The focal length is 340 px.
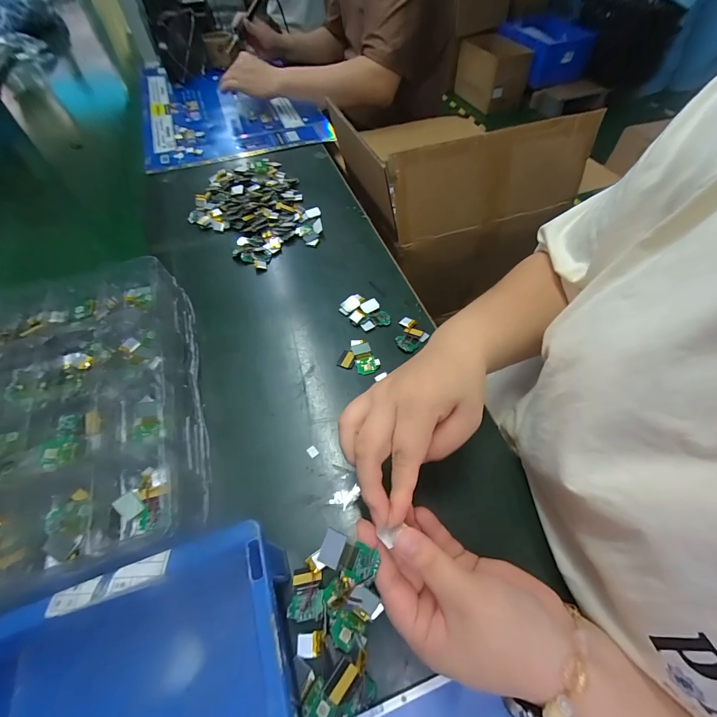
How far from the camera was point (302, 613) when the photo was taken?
23.6 centimetres

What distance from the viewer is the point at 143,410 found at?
29.6 centimetres

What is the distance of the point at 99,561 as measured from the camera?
223 millimetres

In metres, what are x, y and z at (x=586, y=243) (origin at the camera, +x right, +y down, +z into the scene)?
(0.210, -0.106, 0.311)

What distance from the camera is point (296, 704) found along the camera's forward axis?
8.80 inches

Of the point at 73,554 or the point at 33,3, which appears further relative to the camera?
the point at 33,3

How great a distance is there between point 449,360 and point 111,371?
0.303 meters

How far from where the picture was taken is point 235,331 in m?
0.410

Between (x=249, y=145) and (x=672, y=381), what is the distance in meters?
0.788

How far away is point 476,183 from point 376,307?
0.309 m

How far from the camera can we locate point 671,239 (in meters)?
0.213

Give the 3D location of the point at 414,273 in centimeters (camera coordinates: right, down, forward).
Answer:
(9.7, -14.9, 59.2)

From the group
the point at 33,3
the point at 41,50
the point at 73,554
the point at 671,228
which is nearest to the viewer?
the point at 671,228

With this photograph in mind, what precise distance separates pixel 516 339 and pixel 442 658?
0.232 meters

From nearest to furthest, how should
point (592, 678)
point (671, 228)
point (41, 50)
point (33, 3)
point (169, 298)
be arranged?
point (592, 678) → point (671, 228) → point (169, 298) → point (41, 50) → point (33, 3)

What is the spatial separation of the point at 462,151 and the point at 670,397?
48.4 centimetres

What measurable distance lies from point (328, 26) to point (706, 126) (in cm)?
116.5

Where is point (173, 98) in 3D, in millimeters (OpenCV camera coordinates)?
(-465, -652, 848)

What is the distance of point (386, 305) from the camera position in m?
0.429

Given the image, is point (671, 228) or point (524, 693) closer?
point (524, 693)

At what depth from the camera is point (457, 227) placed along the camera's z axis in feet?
1.926

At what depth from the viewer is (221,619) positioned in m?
0.244

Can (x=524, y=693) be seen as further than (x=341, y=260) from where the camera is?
No
